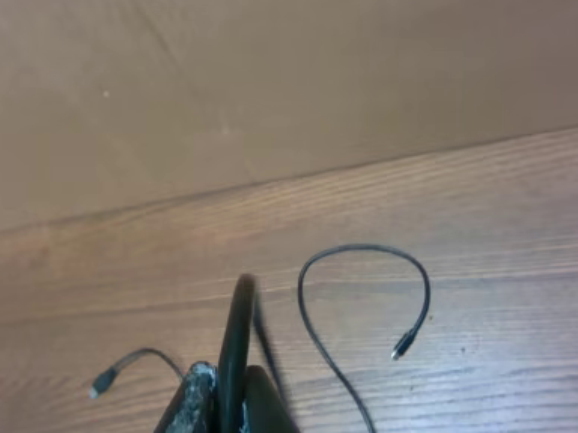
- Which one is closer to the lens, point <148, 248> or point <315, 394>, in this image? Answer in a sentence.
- Comparing how far point <148, 248> and point <315, 394> are from the camera, the nearer is point <315, 394>.
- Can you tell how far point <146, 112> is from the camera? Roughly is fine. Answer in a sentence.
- Point <146, 112> lies at roughly 560 millimetres from the camera.
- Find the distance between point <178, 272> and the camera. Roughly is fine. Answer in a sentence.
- The scene depth at point <178, 272> is 658 millimetres.
